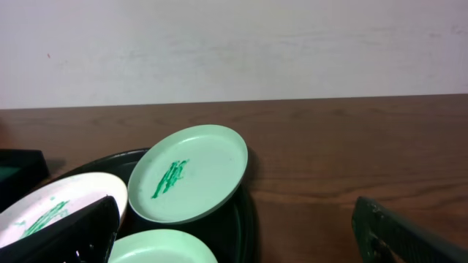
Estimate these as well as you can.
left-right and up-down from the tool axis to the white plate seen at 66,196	10 inches left, then 7 inches down
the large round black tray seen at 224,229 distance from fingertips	8 inches
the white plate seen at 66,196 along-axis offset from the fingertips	9 inches
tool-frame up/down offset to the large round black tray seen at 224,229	6 inches down
